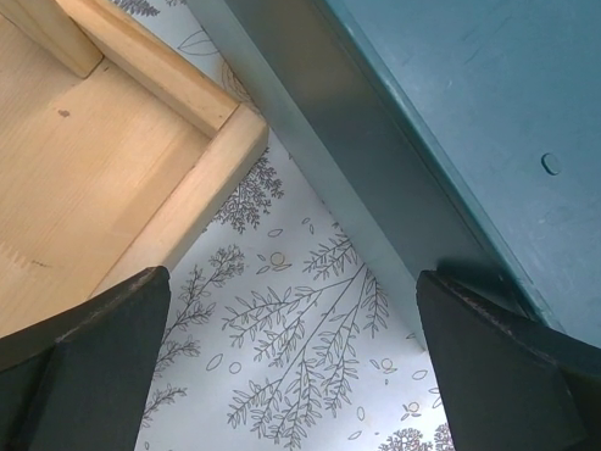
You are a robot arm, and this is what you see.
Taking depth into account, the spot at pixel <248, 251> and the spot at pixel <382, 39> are 170 mm apart.
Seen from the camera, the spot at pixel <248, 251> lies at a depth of 256 mm.
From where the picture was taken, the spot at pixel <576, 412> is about 67 mm away.
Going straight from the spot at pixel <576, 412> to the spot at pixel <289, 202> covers 200 mm.
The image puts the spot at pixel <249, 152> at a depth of 208 mm.
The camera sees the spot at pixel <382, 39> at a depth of 101 mm.
